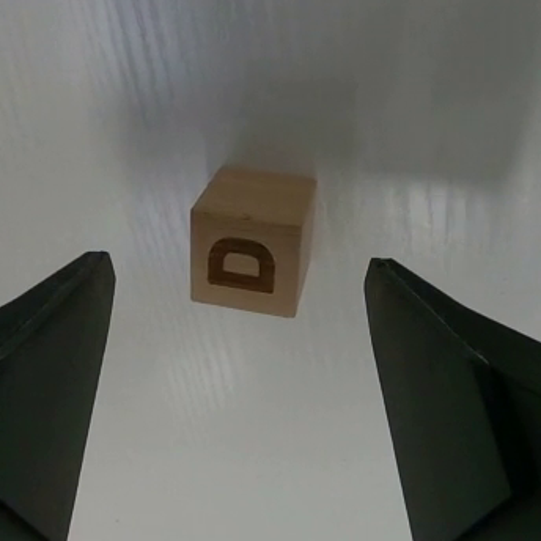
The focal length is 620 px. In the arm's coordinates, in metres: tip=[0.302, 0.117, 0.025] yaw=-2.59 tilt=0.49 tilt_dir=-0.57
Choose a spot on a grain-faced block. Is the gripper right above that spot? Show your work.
Grain-faced block: pixel (252, 217)
Where the gripper would land: (245, 250)
Offset right in the picture ≈ 0.002 m
Offset up in the picture ≈ 0.008 m
Picture right, in the arm's axes = (cos(yaw), sin(yaw)) = (cos(-2.59), sin(-2.59)) = (-0.852, -0.524)
Picture up, in the arm's axes = (-sin(yaw), cos(yaw)) = (0.524, -0.852)
Move = offset right × picture right + offset up × picture up = 0.002 × (-0.852, -0.524) + 0.008 × (0.524, -0.852) = (0.002, -0.008) m
Goal = tip + move = (0.302, 0.117) + (0.002, -0.008) = (0.304, 0.109) m
Distance to move = √(0.002² + (-0.008)²) = 0.008 m
Lined up (within 0.02 m)? 0.008 < 0.02, so yes
